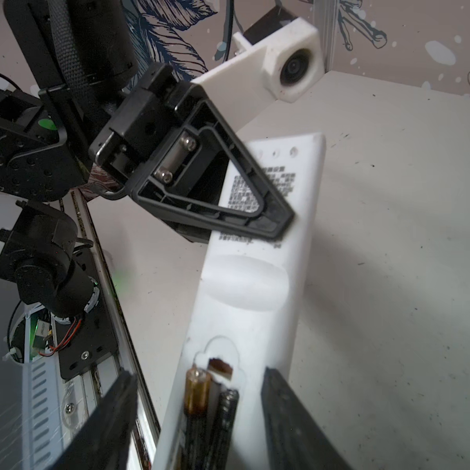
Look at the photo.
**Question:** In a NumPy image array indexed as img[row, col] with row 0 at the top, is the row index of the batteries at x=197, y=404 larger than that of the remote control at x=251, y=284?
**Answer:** yes

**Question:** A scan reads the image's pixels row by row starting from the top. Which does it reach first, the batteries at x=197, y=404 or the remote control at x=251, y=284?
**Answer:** the remote control

